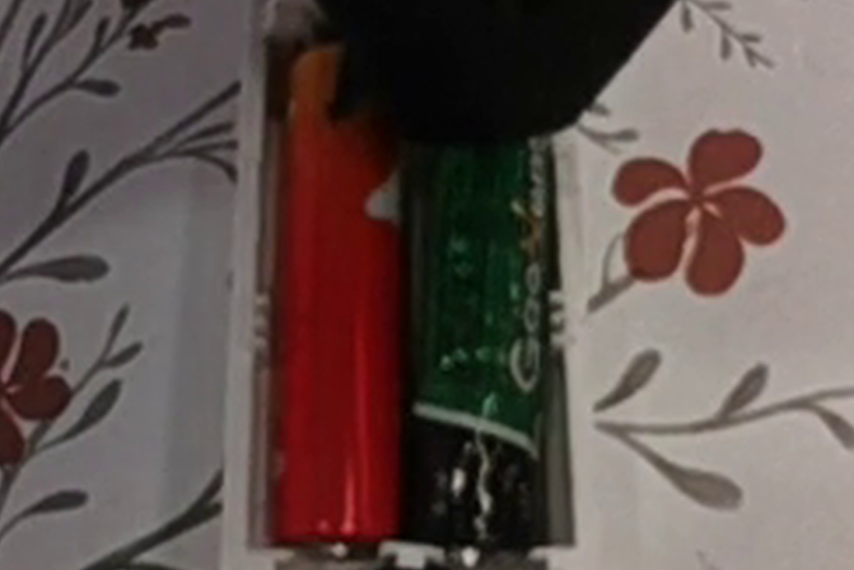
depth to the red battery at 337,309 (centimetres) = 9.4
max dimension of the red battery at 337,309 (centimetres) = 3.5
